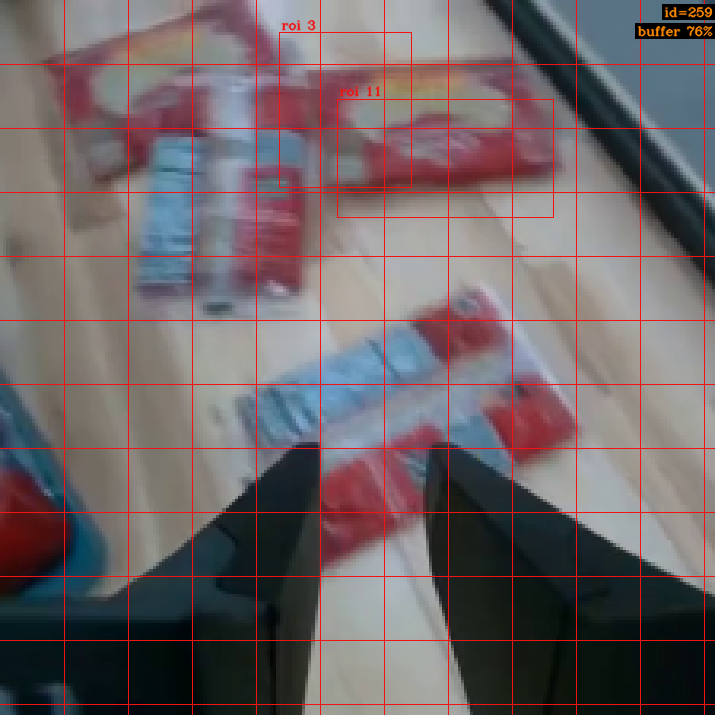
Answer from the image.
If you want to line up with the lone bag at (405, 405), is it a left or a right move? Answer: Right for the lone bag at (405, 405).
